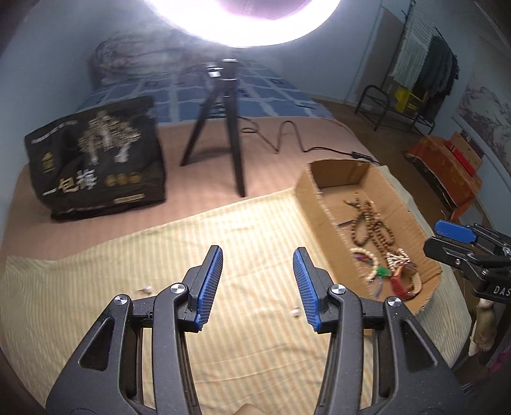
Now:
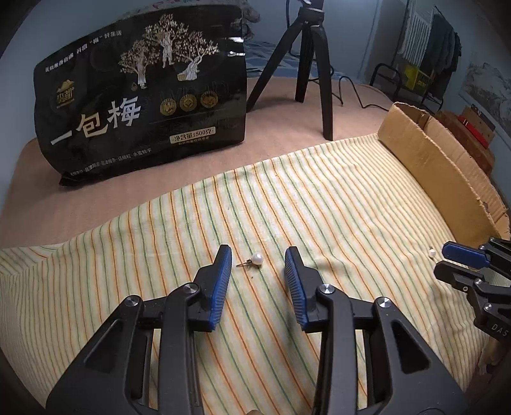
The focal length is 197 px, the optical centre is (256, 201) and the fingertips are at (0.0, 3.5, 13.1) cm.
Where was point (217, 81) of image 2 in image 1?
[140, 162]
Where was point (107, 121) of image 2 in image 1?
[76, 183]
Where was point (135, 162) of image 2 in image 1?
[96, 211]
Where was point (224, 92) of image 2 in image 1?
[146, 169]
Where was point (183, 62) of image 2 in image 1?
[117, 147]
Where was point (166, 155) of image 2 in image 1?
[114, 209]
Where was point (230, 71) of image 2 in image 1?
[148, 153]
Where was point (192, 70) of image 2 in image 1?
[123, 154]
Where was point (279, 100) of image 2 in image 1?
[217, 151]
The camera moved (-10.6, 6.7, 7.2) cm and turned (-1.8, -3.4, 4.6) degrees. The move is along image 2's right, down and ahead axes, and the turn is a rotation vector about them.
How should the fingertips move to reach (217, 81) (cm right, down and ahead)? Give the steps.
Same point in image 1: (140, 162)
Lens distortion: too large to triangulate
Depth by eye ≈ 15.7 cm
Right of the camera ≈ -3.6 cm
Down from the camera ≈ -11.2 cm
From the fingertips = (right, down, depth) − fingertips = (-3.6, -11.2, 15.7) − (0.0, 3.5, 13.1) = (-3.6, -14.7, 2.6) cm
Would closing now pinch that exact spot? no
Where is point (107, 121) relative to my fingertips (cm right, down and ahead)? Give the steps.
Same point in image 1: (76, 183)
Lens distortion: too large to triangulate
Depth by eye ≈ 14.0 cm
Right of the camera ≈ -14.6 cm
Down from the camera ≈ -7.9 cm
From the fingertips = (right, down, depth) − fingertips = (-14.6, -7.9, 14.0) − (0.0, 3.5, 13.1) = (-14.6, -11.4, 0.9) cm
Would closing now pinch that exact spot? no
